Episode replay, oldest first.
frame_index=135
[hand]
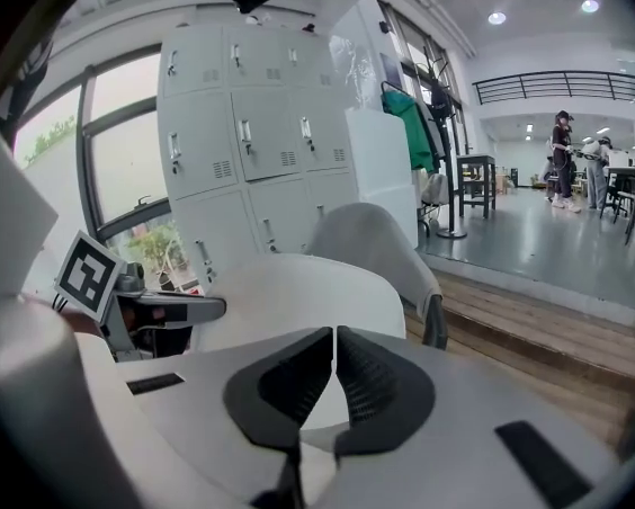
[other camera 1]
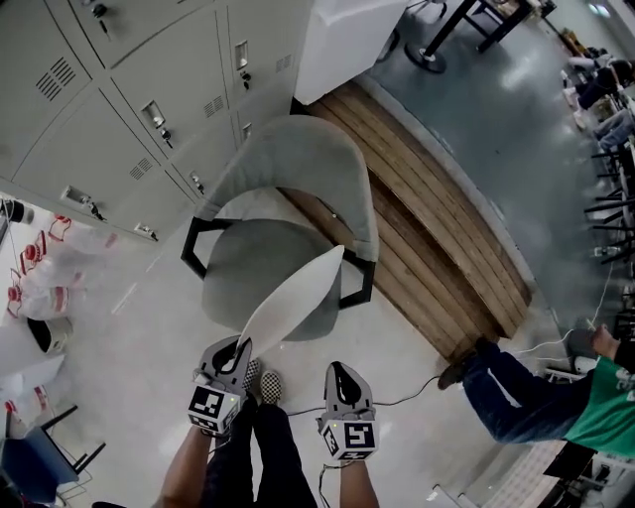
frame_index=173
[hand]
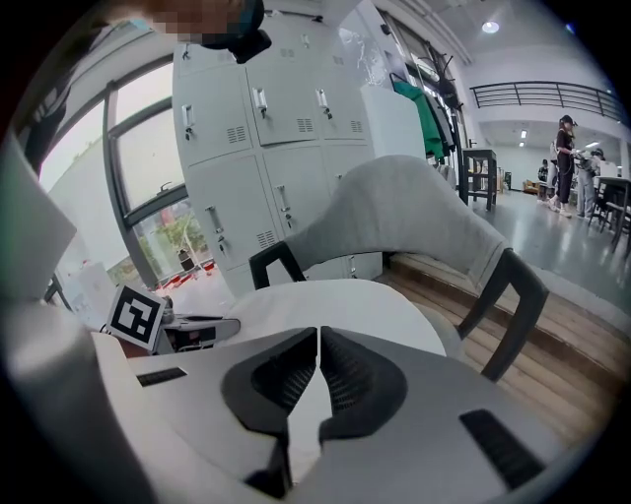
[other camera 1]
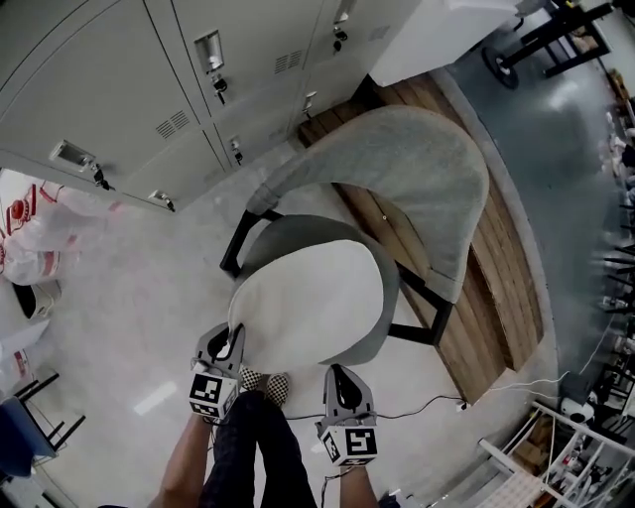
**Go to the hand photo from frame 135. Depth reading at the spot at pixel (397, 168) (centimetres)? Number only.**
99.1

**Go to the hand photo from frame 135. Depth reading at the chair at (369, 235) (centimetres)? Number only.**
51.1

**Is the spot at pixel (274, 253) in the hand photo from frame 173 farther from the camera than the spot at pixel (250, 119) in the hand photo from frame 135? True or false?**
False.

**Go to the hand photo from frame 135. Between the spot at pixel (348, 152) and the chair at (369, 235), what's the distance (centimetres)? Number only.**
62.8

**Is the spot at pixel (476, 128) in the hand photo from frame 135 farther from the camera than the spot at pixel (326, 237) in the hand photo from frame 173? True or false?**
True.

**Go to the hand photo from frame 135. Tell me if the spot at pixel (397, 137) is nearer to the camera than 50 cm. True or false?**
False.

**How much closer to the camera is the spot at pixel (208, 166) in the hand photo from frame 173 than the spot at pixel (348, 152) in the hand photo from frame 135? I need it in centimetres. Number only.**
41.2

